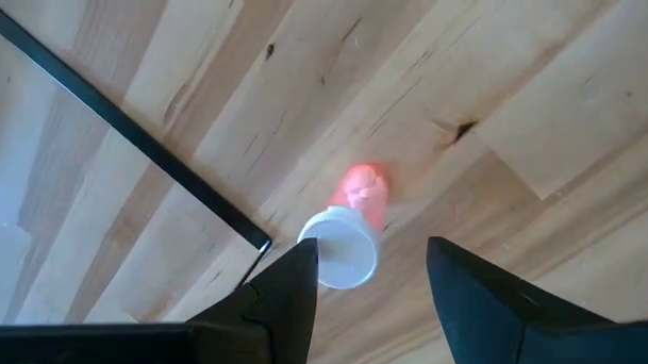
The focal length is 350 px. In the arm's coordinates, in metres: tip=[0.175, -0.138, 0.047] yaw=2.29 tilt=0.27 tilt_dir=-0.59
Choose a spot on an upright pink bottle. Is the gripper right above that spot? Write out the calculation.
Upright pink bottle: at (346, 236)
Spot straight below the gripper: (378, 250)
Error right in the image ≈ -0.010 m
Error up in the image ≈ 0.006 m
Image right, in the arm's axes = (cos(yaw), sin(yaw)) = (cos(2.29), sin(2.29)) = (-0.659, 0.752)
Image up, in the arm's axes = (-sin(yaw), cos(yaw)) = (-0.752, -0.659)
Move = error right × image right + error up × image up = -0.010 × (-0.659, 0.752) + 0.006 × (-0.752, -0.659) = (0.002, -0.011) m
Target = tip + move = (0.175, -0.138) + (0.002, -0.011) = (0.177, -0.149) m
Length of the move = √(0.002² + (-0.011)²) = 0.011 m
Lined up (within 0.02 m)? 0.011 < 0.02, so yes
